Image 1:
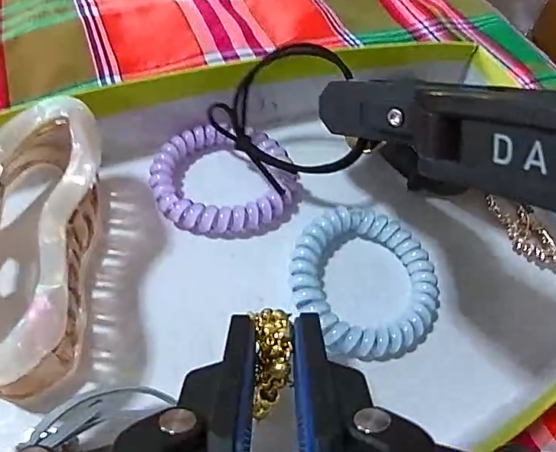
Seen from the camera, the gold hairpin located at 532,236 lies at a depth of 0.18 meters.
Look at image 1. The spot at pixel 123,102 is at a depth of 0.16 meters.
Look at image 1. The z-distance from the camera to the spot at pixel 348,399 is 0.09 meters.
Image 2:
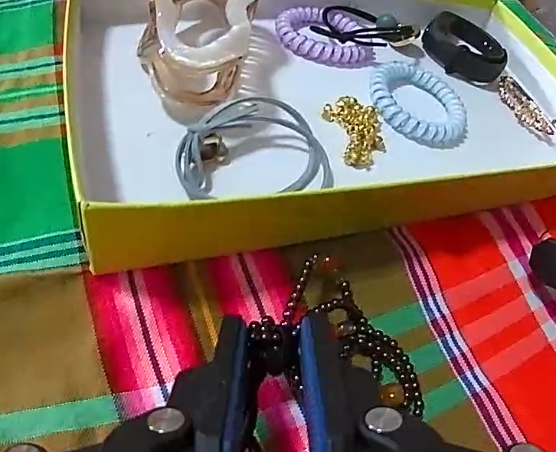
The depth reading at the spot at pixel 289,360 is 0.12 meters.
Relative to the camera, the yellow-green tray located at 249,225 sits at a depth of 0.14 meters.
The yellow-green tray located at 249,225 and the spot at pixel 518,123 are 0.19 meters apart.
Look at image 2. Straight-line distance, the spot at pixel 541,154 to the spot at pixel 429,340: 0.15 meters.
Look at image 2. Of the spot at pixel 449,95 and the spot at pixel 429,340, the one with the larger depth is the spot at pixel 449,95.
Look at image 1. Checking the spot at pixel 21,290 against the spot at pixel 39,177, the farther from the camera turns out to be the spot at pixel 39,177.
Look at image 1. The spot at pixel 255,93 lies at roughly 0.18 meters from the camera.
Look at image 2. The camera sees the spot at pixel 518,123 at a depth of 0.24 meters.
